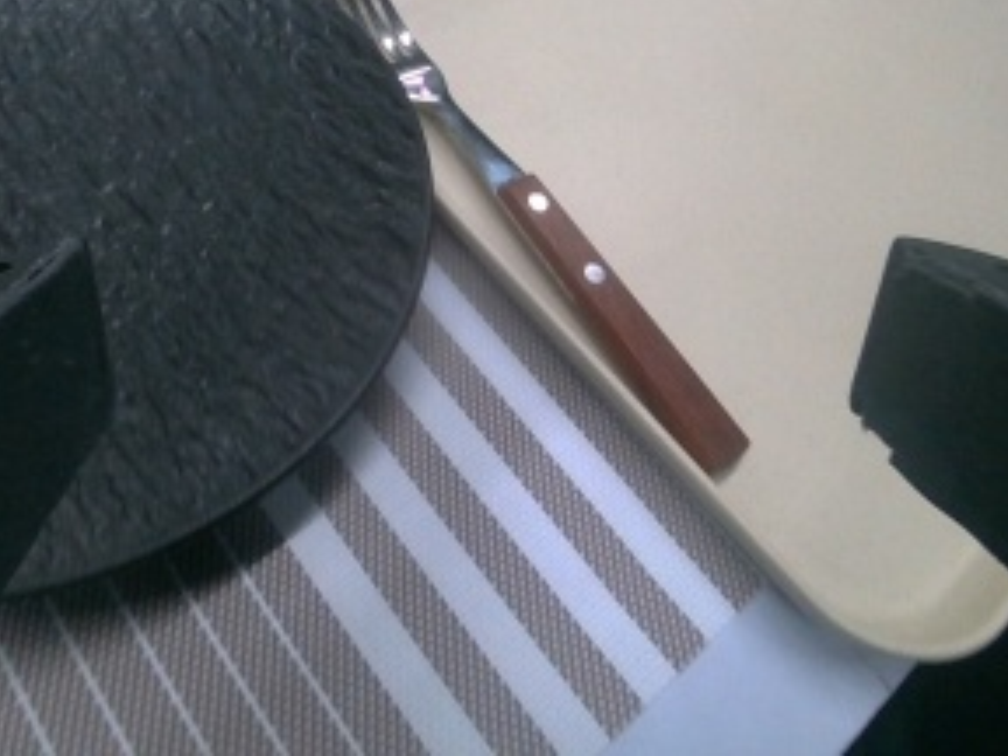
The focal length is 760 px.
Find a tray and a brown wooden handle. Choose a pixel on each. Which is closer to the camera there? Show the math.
Tray: at (785, 89), depth ≈ 27.3 cm
Brown wooden handle: at (673, 393), depth ≈ 20.3 cm
Compare the depths: 20.3 < 27.3
Closer to the camera: brown wooden handle
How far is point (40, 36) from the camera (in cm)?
22.9
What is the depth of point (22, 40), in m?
0.228
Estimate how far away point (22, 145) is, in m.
0.215
